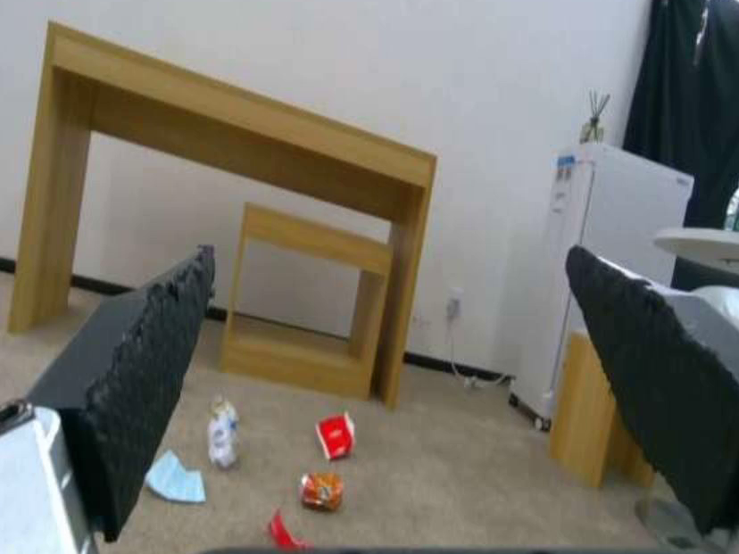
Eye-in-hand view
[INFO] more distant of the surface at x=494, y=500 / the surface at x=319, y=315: surface at x=319, y=315
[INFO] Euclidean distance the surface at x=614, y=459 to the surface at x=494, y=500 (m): 0.77
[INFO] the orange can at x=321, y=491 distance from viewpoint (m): 0.97
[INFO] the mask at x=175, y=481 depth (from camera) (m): 0.90
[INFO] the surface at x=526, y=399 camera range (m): 2.06
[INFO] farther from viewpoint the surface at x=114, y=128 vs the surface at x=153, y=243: surface at x=153, y=243
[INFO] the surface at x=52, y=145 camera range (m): 1.35
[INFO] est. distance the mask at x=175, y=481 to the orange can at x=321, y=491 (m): 0.31
